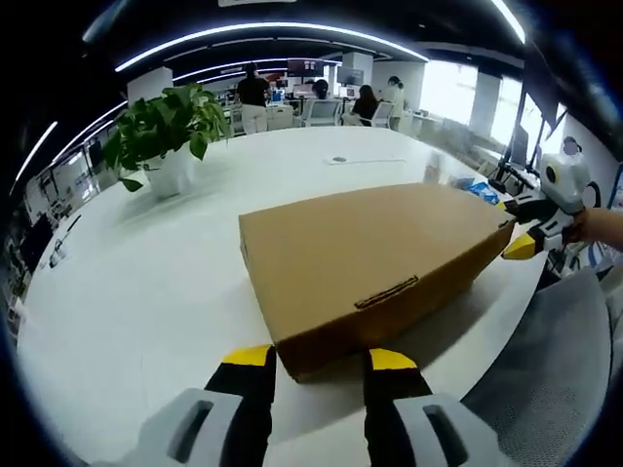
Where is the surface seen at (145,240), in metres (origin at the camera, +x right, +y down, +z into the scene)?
(-0.344, 0.003, 0.324)

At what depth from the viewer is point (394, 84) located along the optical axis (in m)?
2.562

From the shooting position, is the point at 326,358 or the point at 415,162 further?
the point at 415,162

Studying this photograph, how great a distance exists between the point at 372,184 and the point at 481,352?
412mm

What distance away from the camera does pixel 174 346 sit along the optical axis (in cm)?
17.4

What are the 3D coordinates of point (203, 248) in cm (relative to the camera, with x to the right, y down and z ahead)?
(-17.7, 2.0, 30.2)

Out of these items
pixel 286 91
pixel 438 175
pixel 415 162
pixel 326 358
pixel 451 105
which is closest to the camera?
pixel 326 358

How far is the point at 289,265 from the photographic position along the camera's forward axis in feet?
0.401

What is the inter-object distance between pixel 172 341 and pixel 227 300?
3.65 inches

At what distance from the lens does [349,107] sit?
314.5cm

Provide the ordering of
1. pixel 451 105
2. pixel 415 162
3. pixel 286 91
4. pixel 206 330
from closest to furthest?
pixel 206 330 < pixel 415 162 < pixel 451 105 < pixel 286 91

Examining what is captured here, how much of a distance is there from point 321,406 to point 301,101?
10.766 feet

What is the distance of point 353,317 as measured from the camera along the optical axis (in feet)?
0.293

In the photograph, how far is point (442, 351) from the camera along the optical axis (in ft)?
0.553

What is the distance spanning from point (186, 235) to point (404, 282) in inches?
14.20

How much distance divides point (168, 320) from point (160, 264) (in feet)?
0.383

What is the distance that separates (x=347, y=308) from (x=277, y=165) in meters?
0.540

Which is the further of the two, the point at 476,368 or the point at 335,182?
the point at 335,182

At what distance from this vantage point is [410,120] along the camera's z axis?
10.930 ft

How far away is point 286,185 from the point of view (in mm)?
457

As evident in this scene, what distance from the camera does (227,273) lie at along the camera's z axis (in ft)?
0.860

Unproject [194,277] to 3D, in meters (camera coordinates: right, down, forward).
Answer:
(-0.168, 0.059, 0.255)
